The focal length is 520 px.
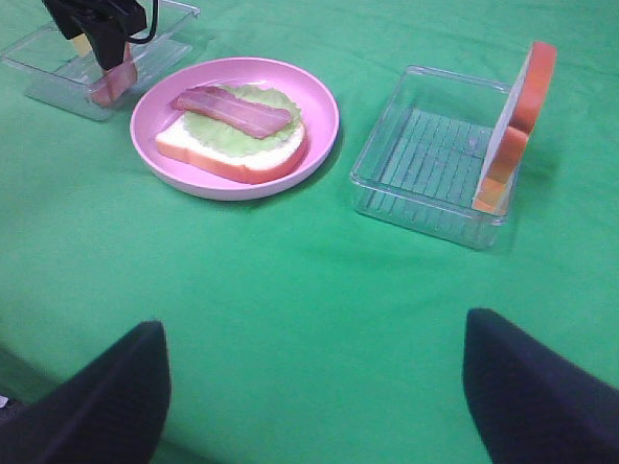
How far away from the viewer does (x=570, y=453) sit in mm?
79

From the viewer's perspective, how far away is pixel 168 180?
47.7 centimetres

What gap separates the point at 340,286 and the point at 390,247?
6.1 cm

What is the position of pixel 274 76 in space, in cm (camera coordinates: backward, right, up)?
(-58.6, -4.0, 17.5)

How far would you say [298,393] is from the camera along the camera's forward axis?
14.56 inches

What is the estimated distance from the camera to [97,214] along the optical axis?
1.551ft

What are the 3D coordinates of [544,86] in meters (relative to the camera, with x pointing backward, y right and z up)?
(-0.395, 0.177, 0.110)

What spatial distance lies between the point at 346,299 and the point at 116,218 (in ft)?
0.72

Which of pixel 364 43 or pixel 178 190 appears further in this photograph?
pixel 364 43

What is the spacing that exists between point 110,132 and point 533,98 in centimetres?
40.6

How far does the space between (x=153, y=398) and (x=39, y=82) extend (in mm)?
596

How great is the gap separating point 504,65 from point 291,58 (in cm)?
25.9

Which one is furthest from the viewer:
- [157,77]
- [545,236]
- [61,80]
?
[157,77]

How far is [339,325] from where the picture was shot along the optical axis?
0.40 metres

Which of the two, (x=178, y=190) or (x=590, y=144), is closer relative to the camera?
(x=178, y=190)

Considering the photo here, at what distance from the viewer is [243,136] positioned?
49.8cm

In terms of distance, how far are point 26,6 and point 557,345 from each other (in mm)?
759

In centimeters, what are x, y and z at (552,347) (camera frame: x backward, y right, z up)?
(-39.2, 17.9, -8.5)

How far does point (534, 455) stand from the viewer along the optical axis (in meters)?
0.09

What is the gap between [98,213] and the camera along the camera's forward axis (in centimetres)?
47.4

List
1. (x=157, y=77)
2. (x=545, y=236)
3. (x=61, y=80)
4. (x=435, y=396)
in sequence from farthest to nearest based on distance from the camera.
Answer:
(x=157, y=77) → (x=61, y=80) → (x=545, y=236) → (x=435, y=396)

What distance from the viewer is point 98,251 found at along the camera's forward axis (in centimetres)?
44.7
